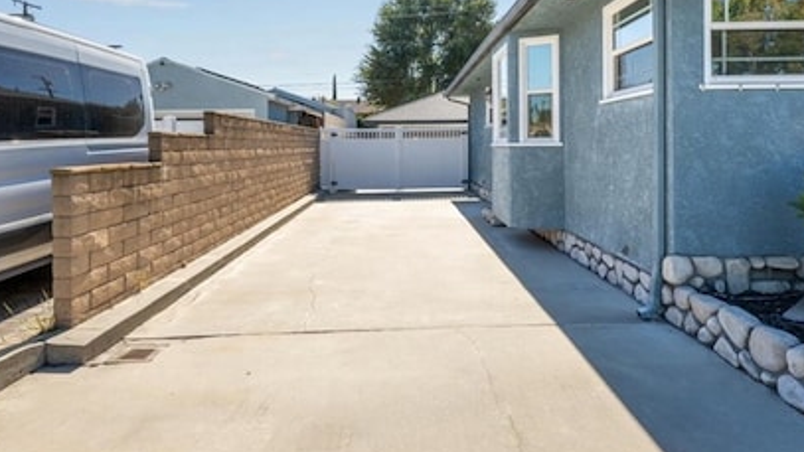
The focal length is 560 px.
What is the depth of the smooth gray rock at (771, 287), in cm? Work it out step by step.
Edges: (750, 287), (792, 287)
Real size ≈ 33.6 cm
Size in pixels = 792 - 750 = 42 px
Distance from the camera = focal length * real size / size in pixels = 560 * 33.6 / 42 = 448.0 cm
